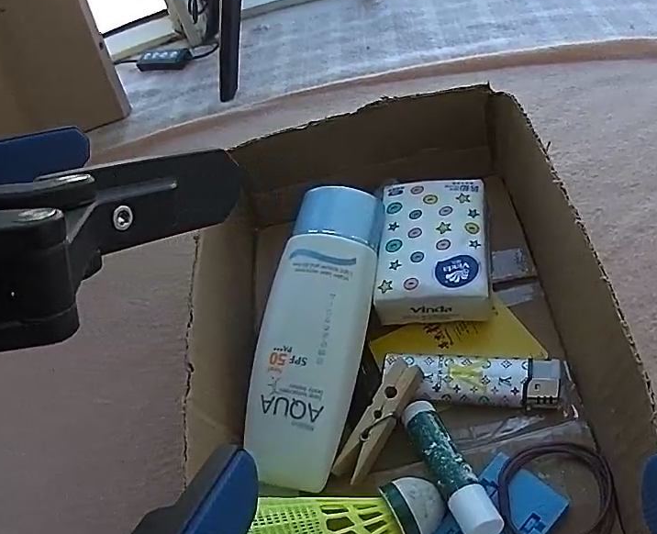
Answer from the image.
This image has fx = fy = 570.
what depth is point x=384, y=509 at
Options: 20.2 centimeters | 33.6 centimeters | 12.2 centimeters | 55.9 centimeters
20.2 centimeters

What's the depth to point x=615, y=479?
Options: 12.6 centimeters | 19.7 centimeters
19.7 centimeters

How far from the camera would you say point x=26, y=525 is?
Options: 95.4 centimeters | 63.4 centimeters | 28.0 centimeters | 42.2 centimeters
28.0 centimeters

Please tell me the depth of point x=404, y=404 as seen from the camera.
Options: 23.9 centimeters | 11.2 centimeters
23.9 centimeters

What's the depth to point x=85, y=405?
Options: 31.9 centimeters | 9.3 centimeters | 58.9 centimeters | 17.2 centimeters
31.9 centimeters

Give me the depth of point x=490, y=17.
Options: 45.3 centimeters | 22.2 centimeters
45.3 centimeters

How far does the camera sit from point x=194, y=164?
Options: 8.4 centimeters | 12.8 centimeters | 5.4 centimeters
12.8 centimeters

